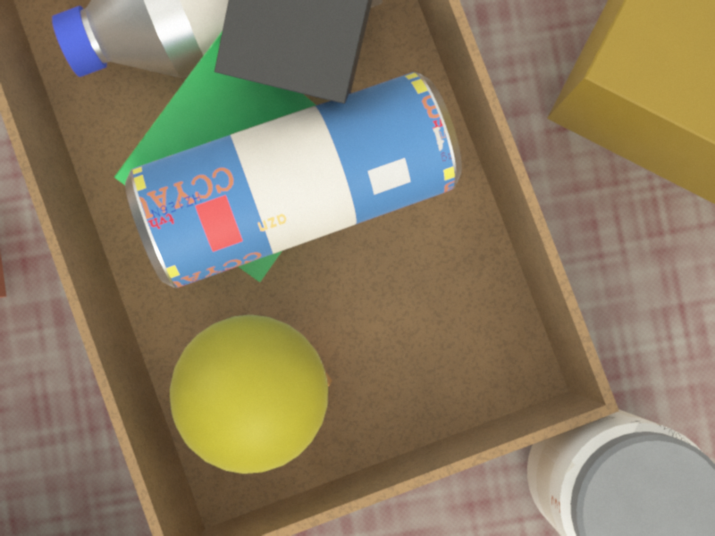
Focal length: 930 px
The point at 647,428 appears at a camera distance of 37.7 cm.
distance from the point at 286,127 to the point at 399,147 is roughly 4.7 cm
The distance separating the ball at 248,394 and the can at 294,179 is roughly 8.7 cm.
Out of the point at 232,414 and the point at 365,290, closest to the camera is the point at 232,414.
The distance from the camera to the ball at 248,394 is 36.5 cm.
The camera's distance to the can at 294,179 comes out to 37.1 cm.
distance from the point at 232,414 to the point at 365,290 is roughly 12.1 cm
